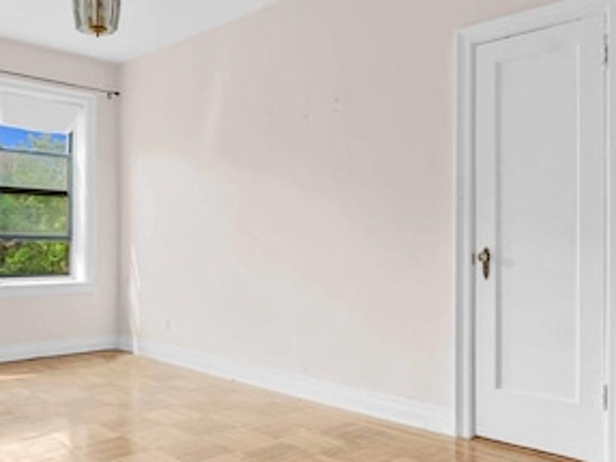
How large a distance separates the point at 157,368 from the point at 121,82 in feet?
9.08

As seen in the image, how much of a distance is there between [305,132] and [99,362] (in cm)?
269

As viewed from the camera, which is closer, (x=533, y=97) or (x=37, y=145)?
(x=533, y=97)

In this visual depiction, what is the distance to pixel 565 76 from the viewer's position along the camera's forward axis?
128 inches

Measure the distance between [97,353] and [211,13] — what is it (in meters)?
3.16

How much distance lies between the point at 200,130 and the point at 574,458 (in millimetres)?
3486

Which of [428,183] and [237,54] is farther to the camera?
[237,54]

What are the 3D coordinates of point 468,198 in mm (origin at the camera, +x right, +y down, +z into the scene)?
(834, -168, 3542)

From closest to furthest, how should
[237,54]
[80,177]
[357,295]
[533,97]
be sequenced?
[533,97] → [357,295] → [237,54] → [80,177]

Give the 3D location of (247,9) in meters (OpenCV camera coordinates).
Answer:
(-0.47, -1.63, 4.72)

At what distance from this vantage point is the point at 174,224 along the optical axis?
5.42 meters

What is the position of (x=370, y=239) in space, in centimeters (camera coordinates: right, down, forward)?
(36, 6, 400)

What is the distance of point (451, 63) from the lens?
364 centimetres

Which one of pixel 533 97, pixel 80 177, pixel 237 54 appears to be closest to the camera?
pixel 533 97

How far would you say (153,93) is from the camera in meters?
5.64

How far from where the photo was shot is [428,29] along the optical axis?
148 inches

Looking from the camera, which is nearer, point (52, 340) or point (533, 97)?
point (533, 97)

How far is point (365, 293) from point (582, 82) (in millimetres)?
1643

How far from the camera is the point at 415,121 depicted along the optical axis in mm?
3799

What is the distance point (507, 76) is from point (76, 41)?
3670 millimetres

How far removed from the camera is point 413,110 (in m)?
3.81

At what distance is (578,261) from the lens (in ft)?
10.4

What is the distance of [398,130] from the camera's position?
3.88 meters
